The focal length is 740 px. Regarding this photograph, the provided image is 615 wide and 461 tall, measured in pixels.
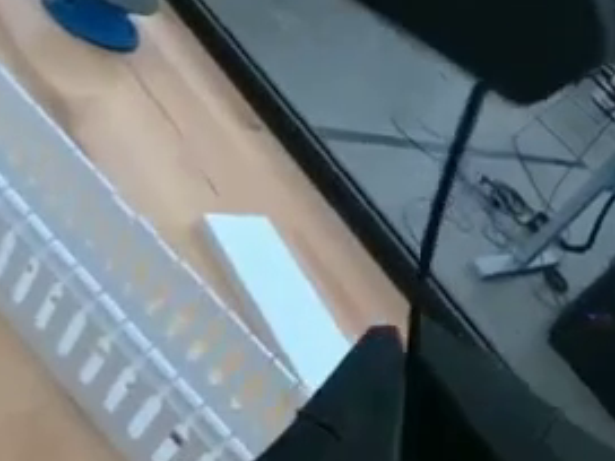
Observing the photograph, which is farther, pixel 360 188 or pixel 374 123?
pixel 374 123

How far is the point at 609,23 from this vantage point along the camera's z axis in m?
0.065

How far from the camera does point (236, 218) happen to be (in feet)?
1.429

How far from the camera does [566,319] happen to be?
251.0 cm

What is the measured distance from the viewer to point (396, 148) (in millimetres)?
3049

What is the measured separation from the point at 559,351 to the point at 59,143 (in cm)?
244.3

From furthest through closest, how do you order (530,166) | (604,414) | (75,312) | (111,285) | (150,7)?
(530,166)
(604,414)
(150,7)
(111,285)
(75,312)

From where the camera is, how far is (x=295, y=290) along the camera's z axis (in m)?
0.420

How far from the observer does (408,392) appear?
0.084 m

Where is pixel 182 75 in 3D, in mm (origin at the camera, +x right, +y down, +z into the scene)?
(-92, -115, 545)

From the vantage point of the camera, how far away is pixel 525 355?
2.361 metres

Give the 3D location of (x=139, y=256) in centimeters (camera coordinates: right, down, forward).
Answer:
(-7.2, 1.1, 31.8)

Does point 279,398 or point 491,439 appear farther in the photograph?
point 279,398

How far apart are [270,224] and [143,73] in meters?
0.152

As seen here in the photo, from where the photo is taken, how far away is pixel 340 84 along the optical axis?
3.198 meters

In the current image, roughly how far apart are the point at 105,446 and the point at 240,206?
21.0 centimetres

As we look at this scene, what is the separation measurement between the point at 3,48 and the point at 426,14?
422 mm
